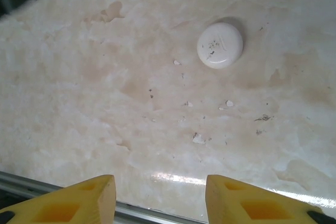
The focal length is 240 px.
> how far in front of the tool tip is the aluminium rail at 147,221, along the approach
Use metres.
0.153 metres
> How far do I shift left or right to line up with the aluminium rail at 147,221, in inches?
0.7 inches to the left
